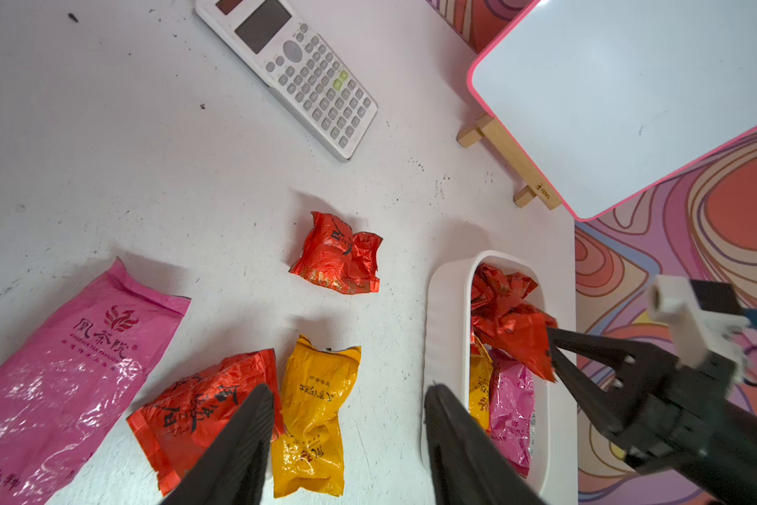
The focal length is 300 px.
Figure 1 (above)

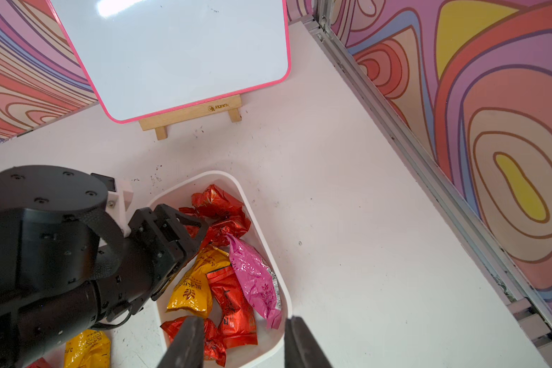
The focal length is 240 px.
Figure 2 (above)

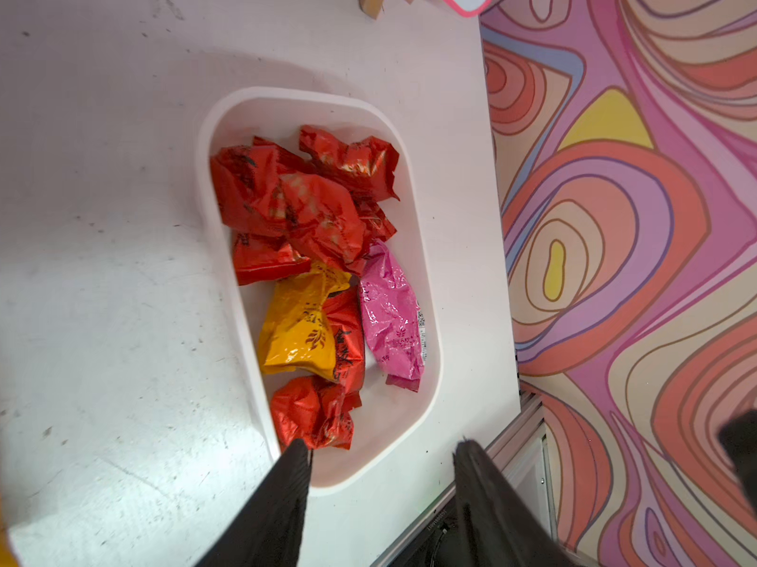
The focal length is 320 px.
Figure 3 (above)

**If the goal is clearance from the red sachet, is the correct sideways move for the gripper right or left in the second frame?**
right

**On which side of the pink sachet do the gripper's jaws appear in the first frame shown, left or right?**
right

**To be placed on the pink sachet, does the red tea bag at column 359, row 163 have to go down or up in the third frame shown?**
down

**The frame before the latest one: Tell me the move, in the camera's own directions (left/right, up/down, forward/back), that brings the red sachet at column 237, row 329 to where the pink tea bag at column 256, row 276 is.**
right by 2.6 centimeters, up by 6.7 centimeters and forward by 0.3 centimeters

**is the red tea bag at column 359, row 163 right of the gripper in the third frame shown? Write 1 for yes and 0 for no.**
0

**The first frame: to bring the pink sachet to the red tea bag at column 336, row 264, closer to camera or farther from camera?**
farther

